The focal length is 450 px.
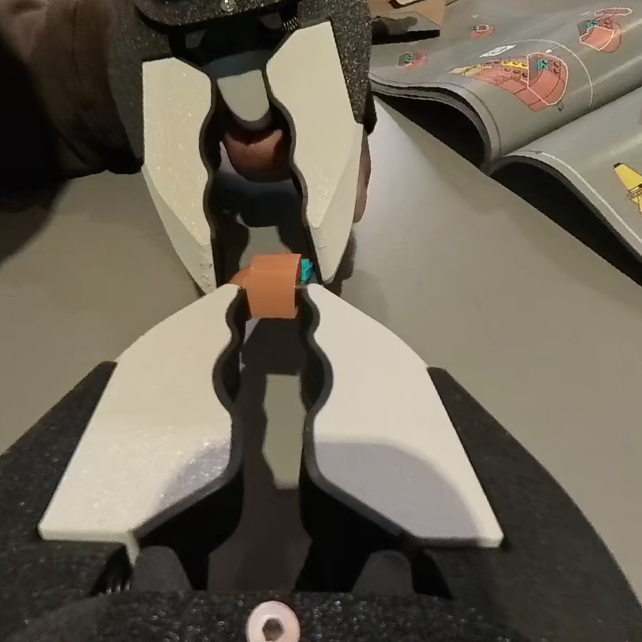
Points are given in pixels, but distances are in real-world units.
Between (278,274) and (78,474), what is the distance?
0.088 metres

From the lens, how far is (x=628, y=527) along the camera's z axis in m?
0.164

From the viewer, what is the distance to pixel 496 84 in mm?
254

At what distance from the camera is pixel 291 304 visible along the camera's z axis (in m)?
0.141

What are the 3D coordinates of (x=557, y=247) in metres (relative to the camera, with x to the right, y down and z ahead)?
(0.113, -0.036, 0.233)

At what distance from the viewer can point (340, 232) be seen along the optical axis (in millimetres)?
157

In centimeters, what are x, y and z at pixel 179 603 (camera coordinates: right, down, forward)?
(-1.7, 3.3, 5.1)

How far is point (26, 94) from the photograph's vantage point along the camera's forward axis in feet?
0.836

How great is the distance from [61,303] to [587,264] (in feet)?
0.896

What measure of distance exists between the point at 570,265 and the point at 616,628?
0.642 ft

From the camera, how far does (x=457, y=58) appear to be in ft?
1.021

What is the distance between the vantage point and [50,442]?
7.1 cm

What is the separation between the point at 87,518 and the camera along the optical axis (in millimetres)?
61

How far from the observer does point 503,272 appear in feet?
0.744

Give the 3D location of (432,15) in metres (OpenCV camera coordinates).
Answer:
(0.084, -0.240, 0.361)
